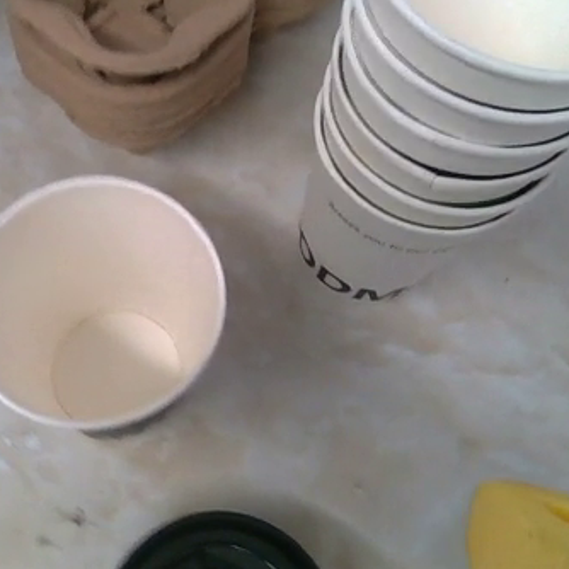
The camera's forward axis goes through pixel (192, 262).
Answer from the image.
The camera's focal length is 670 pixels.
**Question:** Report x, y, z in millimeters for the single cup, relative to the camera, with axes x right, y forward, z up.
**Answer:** (-48, 327, -20)

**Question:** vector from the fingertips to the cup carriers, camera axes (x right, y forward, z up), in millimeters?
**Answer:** (-27, 251, 161)

